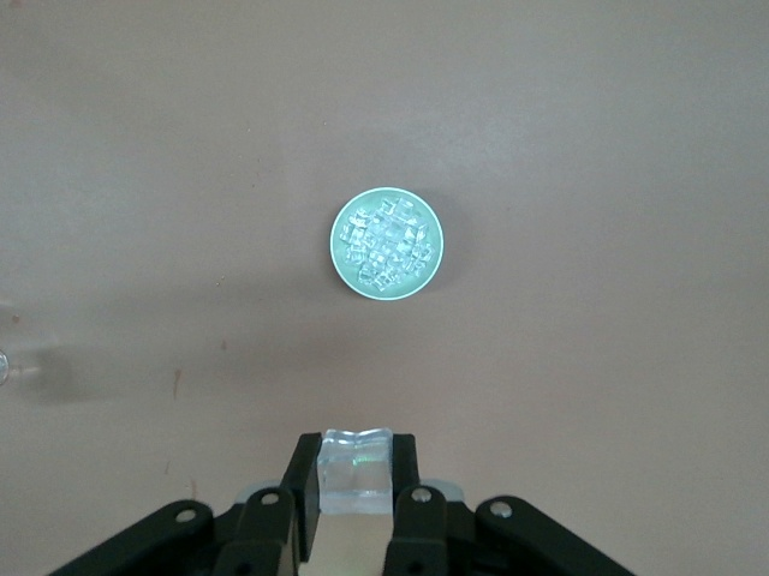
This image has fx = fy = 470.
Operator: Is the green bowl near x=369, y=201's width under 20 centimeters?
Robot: yes
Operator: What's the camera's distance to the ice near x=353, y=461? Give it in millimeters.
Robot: Depth: 151 millimeters.
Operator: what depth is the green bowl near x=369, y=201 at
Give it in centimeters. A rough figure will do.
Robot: Roughly 56 centimeters from the viewpoint.
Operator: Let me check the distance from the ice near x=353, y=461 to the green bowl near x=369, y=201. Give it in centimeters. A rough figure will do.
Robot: Just about 44 centimeters.
